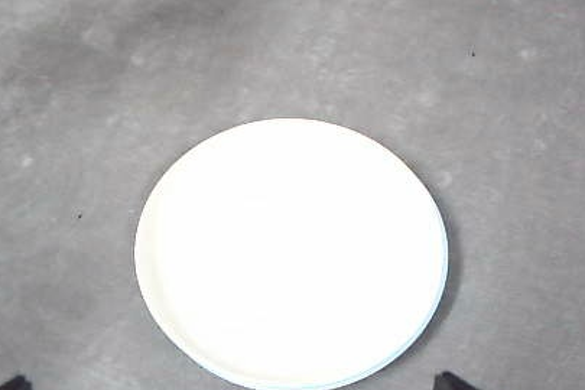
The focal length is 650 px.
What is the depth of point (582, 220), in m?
0.442
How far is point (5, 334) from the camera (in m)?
0.463
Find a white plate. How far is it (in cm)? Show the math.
Location: (289, 244)
Opposite edges: (190, 355), (392, 153)
Size in the image = sqrt((392 - 190)^2 + (355 - 153)^2) = 286 px
Physical size: about 20.2 cm
Distance from the camera = focal length * physical size / size in the image = 650 * 20.2 / 286 = 45.9 cm
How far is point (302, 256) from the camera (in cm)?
45.4
